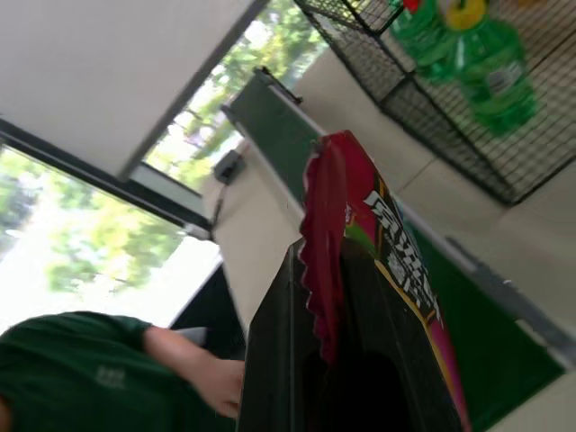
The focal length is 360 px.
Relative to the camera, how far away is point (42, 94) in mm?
807

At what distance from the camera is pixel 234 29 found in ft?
2.823

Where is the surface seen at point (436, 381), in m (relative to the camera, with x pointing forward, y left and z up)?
(0.060, -0.025, -0.028)

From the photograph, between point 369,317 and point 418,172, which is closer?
point 369,317

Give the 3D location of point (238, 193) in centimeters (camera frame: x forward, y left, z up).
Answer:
(68.5, 9.5, 4.7)

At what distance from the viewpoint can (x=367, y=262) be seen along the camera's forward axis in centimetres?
7.7

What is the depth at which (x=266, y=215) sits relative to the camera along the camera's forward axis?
1.950ft

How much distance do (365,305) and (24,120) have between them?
1019mm

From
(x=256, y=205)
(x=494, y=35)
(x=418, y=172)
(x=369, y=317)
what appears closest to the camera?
(x=369, y=317)

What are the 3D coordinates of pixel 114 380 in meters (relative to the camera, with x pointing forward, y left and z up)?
(0.620, 0.307, -0.289)

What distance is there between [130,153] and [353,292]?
101.3 centimetres

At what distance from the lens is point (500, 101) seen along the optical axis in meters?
0.336

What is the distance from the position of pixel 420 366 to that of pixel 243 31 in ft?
3.125

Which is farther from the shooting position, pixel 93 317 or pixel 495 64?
pixel 93 317

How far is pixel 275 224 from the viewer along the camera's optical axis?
1.856 feet

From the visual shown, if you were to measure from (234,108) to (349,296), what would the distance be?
2.101ft

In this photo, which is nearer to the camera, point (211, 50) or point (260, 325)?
point (260, 325)

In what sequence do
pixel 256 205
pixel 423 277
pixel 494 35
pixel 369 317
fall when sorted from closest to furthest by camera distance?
pixel 369 317, pixel 423 277, pixel 494 35, pixel 256 205

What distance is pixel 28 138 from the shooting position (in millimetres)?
848

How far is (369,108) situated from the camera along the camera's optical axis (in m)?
0.544

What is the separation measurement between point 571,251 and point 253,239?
16.42 inches

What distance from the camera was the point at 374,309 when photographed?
6.6cm

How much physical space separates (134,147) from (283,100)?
1.918 ft
